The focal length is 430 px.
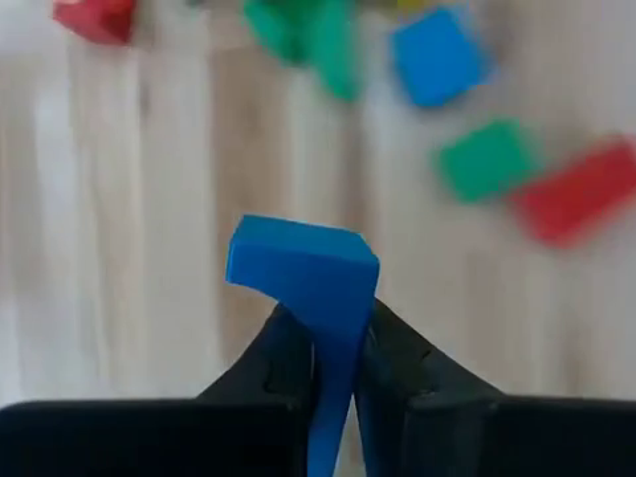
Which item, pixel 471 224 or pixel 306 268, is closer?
pixel 306 268

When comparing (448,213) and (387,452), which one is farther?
(448,213)

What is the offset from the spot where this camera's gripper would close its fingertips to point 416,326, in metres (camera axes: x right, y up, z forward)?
(0.049, -0.026, 0.120)

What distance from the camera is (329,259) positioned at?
78 millimetres

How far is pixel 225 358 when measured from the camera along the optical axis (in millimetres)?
243

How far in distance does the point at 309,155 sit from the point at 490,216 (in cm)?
9.8

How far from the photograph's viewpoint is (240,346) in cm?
24.2

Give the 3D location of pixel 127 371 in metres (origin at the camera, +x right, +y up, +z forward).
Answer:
(-0.115, -0.081, 0.251)

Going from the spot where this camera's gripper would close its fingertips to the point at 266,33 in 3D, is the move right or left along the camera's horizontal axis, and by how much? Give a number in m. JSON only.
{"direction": "left", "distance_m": 0.029}

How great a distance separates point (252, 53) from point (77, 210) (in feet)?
0.455

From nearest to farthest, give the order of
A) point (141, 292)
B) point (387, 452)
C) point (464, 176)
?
point (387, 452) < point (464, 176) < point (141, 292)

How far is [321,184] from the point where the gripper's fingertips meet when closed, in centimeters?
13.1

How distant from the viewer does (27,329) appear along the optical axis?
25.8 centimetres

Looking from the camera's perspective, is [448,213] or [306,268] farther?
[448,213]

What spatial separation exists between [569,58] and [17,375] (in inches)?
14.25

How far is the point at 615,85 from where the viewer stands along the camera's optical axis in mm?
213

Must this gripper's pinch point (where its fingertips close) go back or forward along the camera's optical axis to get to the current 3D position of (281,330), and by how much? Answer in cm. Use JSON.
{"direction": "back", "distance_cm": 2.7}

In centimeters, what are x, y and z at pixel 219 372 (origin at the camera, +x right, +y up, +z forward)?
(-5.7, -7.8, 24.4)

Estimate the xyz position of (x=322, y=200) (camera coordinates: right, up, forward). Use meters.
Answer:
(0.002, 0.020, 0.232)

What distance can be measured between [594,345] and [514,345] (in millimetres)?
37

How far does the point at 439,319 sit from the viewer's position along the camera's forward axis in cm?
22.8

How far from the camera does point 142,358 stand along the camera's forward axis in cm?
24.9

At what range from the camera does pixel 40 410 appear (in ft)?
0.111

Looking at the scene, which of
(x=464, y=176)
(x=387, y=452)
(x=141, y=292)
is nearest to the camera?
(x=387, y=452)

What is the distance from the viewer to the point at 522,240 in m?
0.221

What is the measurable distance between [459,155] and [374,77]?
62 millimetres
